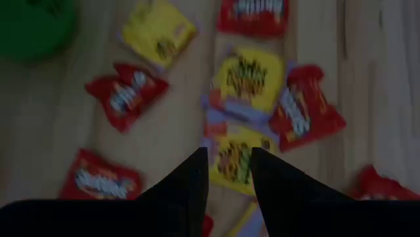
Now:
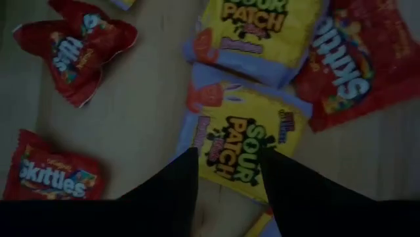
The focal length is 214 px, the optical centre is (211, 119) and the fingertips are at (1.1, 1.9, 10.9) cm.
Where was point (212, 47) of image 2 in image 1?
[221, 100]
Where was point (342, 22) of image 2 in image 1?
[294, 91]
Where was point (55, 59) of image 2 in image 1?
[112, 100]
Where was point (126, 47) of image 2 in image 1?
[160, 96]
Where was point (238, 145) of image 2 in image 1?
[237, 159]
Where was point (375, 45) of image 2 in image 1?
[310, 104]
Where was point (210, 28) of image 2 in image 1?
[219, 89]
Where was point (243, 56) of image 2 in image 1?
[240, 106]
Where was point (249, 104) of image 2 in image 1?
[243, 135]
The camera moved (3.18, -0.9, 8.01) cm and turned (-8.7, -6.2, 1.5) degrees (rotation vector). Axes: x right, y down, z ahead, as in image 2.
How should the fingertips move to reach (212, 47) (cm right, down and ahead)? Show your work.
Same point in image 1: (221, 100)
Lens distortion: small
Corrected for the turn = (221, 100) rotated by (8.7, 6.2, -1.5) degrees = (244, 66)
Parallax in x = 244 - 212 = 32 px
Pixels from centre = 244 - 211 = 33 px
Depth = (focal length * move right - pixels from centre * move ahead) / parallax = (214 * 3.18 - 33 * 8.01) / 32 = (680.52 - 264.33) / 32 = 416.19 / 32 = 13.0 cm
Right of the camera = (x - centre x) * depth / focal length = (212 - 211) * 13.0 / 214 = 0.1 cm
Down from the camera = (y - centre y) * depth / focal length = (47 - 119) * 13.0 / 214 = -4.4 cm
From the fingertips = (right, down, depth) - fingertips = (0.1, -4.4, 13.0) - (1.1, 1.9, 10.9) = (-1.0, -6.3, 2.1) cm
Between the fingers? no
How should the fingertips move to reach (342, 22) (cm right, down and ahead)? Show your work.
Same point in image 1: (294, 91)
Lens distortion: small
Corrected for the turn = (294, 91) rotated by (8.7, 6.2, -1.5) degrees = (324, 52)
Parallax in y = 52 - 22 = 30 px
Pixels from centre = 52 - 119 = -67 px
Depth = (focal length * move down - pixels from centre * move ahead) / parallax = (214 * (-0.9) - (-67) * 8.01) / 30 = (-192.6 - (-536.67)) / 30 = 344.07 / 30 = 11.5 cm
Right of the camera = (x - centre x) * depth / focal length = (342 - 211) * 11.5 / 214 = 7.0 cm
Down from the camera = (y - centre y) * depth / focal length = (22 - 119) * 11.5 / 214 = -5.2 cm
From the fingertips = (right, down, depth) - fingertips = (7.0, -5.2, 11.5) - (1.1, 1.9, 10.9) = (5.9, -7.1, 0.6) cm
Between the fingers? no
